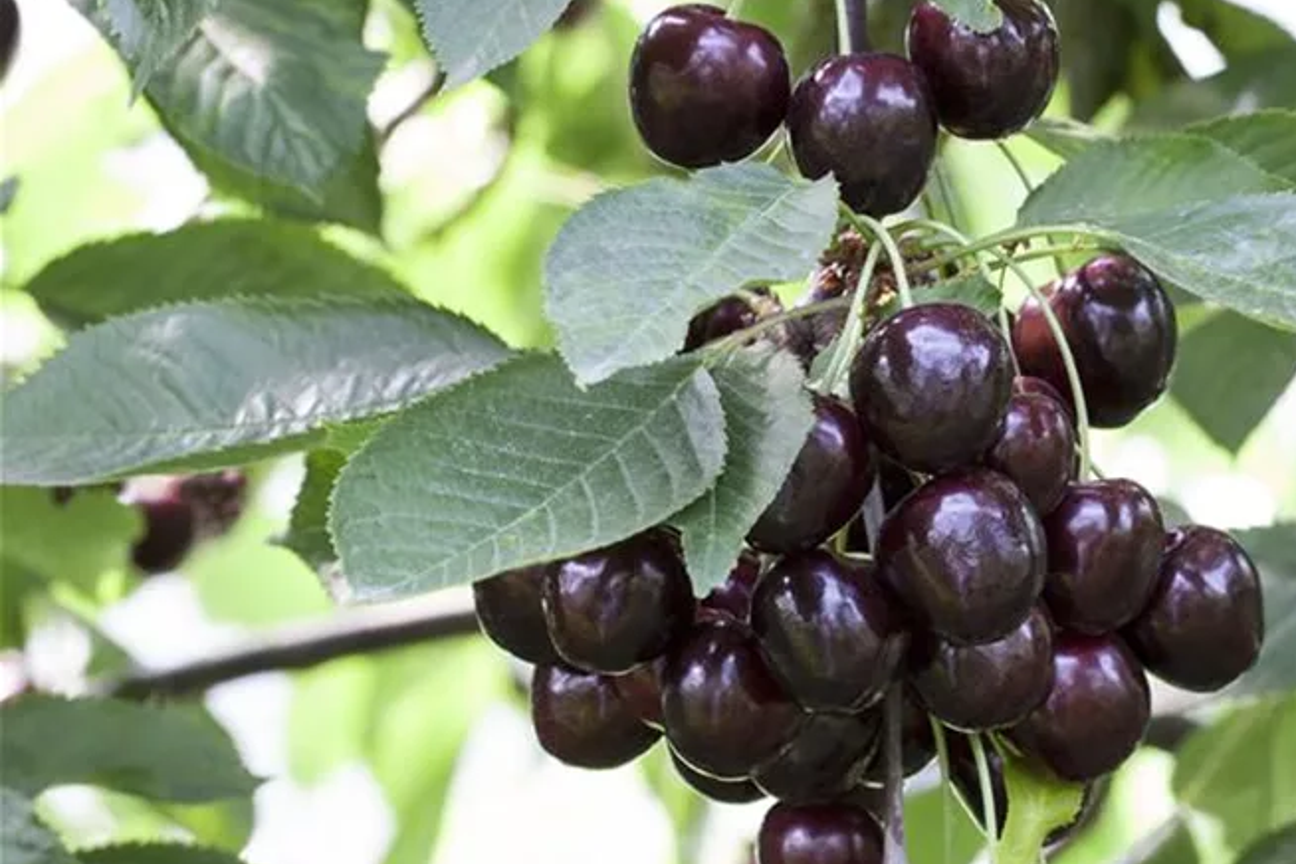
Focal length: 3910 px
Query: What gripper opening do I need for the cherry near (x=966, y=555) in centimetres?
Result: 2.5 centimeters
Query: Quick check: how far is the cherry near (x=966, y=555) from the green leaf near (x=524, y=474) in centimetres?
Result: 6.6 centimeters
